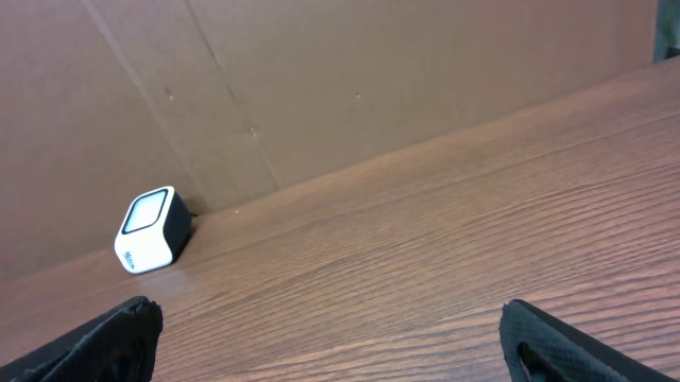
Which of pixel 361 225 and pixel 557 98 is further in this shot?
pixel 557 98

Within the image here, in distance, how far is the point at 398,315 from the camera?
30.5 cm

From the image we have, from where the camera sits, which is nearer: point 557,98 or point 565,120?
point 565,120

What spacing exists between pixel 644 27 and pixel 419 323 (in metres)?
0.59

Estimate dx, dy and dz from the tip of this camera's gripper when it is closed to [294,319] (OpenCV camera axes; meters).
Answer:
(-0.042, 0.096, 0.251)

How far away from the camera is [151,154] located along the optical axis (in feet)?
2.05

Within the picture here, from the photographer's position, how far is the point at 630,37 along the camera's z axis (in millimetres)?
529

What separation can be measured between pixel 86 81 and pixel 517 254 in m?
0.68

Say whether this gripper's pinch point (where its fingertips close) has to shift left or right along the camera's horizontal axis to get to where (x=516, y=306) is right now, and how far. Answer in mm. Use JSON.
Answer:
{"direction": "right", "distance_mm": 46}

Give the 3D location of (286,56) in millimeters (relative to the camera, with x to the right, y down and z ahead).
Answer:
(-80, -211, 545)

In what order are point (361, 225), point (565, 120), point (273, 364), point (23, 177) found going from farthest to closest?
point (23, 177) > point (565, 120) > point (361, 225) > point (273, 364)

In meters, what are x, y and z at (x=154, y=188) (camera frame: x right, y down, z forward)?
(-0.349, -0.002, 0.656)

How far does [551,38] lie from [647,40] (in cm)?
14.8

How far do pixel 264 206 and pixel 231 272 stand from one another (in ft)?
0.56

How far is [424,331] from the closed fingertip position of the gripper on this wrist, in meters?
0.22

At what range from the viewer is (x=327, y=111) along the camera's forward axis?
1.922 feet

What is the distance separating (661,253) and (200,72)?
1.989ft

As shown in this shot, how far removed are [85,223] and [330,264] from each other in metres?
0.58

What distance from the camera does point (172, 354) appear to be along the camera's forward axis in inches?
14.37

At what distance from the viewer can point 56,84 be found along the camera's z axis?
0.57 m

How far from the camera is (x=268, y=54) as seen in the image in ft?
1.78

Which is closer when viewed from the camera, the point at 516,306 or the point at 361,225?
the point at 516,306

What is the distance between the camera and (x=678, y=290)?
23.9 centimetres

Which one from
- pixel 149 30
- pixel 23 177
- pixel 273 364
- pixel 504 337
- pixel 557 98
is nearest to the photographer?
pixel 504 337

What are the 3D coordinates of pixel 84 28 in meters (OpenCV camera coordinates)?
(-0.390, -0.250, 0.527)

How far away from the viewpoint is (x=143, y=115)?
1.938ft

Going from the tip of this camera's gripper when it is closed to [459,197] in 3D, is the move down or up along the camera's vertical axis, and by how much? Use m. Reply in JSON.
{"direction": "up", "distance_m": 0.024}
